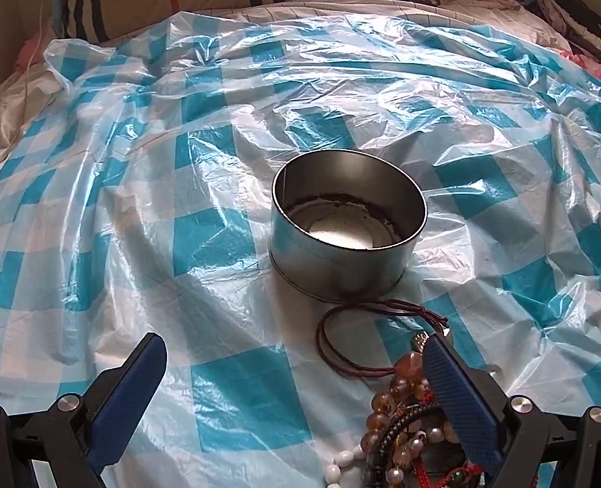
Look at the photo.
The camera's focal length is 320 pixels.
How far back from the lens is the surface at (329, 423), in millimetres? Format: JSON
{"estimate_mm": 139}
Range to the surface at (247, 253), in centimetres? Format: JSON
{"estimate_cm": 20.7}
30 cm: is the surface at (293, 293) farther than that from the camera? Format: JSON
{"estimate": false}
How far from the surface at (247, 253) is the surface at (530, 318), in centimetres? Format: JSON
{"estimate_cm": 19.1}
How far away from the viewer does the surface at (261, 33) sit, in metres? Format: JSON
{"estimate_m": 0.536}
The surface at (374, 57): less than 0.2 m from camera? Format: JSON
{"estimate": false}
